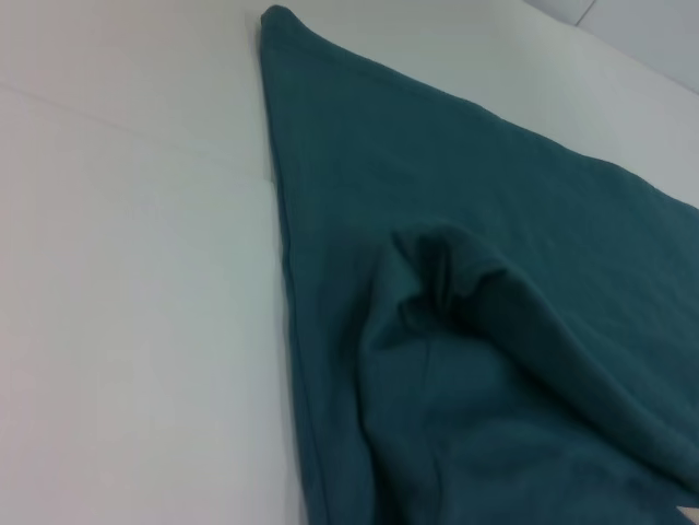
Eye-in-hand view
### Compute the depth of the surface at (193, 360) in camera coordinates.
23 cm

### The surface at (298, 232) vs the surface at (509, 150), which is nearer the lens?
The surface at (298, 232)

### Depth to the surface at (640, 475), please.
30 cm

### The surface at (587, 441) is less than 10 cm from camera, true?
No

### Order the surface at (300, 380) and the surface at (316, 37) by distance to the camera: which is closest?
The surface at (300, 380)

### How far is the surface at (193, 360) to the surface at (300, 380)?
4 cm

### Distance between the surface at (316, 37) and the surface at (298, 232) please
20 cm

